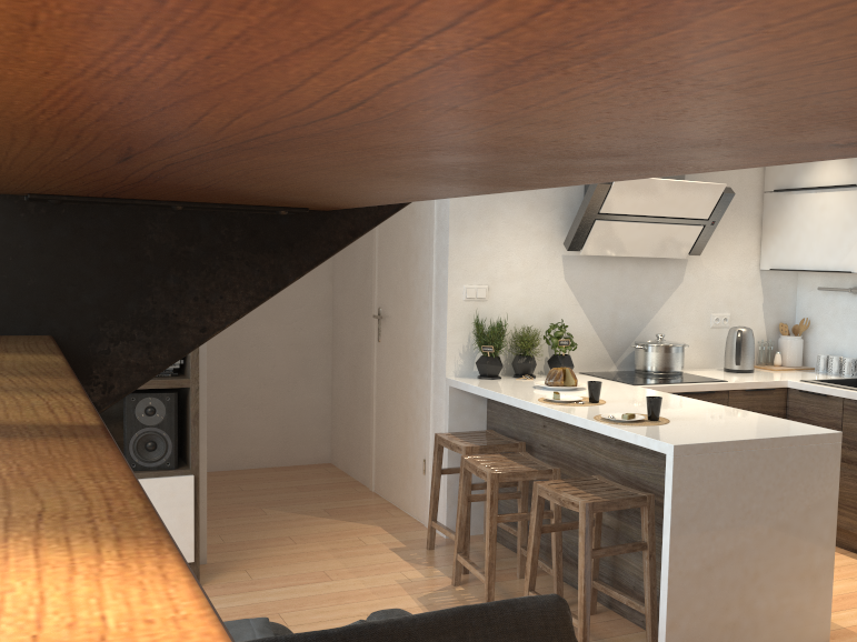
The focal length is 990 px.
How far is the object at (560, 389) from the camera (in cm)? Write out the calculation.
Edge pixels: (533, 384), (587, 388)
True span ~ 26.6 cm
Span in pixels = sqrt((587 - 533)**2 + (388 - 384)**2) = 54 px
Depth = focal length * true span / span in pixels = 990 * 26.6 / 54 = 487.7 cm
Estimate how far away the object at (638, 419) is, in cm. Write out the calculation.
Edge pixels: (594, 419), (669, 420)
True span ~ 29.8 cm
Span in pixels = sqrt((669 - 594)**2 + (420 - 419)**2) = 75 px
Depth = focal length * true span / span in pixels = 990 * 29.8 / 75 = 393.4 cm
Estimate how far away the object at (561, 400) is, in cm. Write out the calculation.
Edge pixels: (541, 397), (582, 403)
True span ~ 18.3 cm
Span in pixels = sqrt((582 - 541)**2 + (403 - 397)**2) = 41 px
Depth = focal length * true span / span in pixels = 990 * 18.3 / 41 = 441.9 cm
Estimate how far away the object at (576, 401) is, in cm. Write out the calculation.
Edge pixels: (538, 401), (605, 401)
True span ~ 30.1 cm
Span in pixels = 605 - 538 = 67 px
Depth = focal length * true span / span in pixels = 990 * 30.1 / 67 = 444.8 cm
